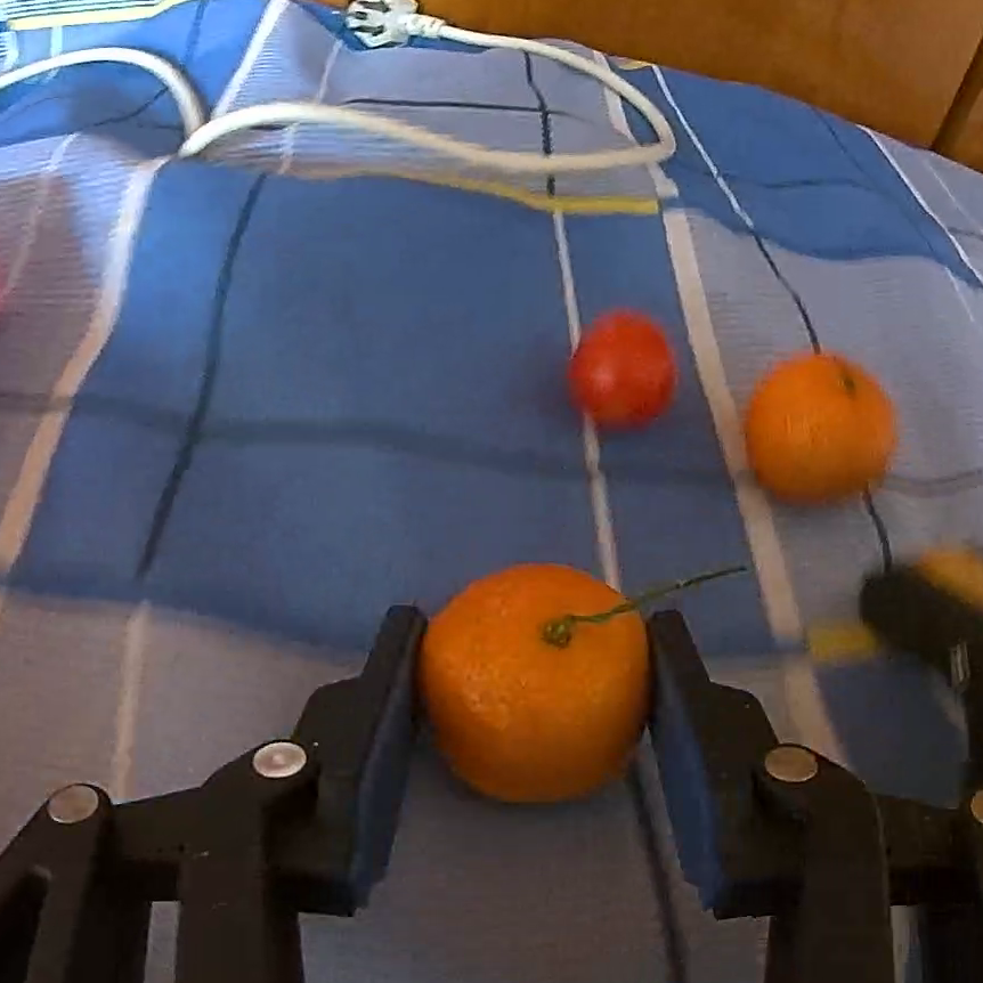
| the red tomato camera distance | 16.2cm. |
| the red tomato width across | 2.7cm. |
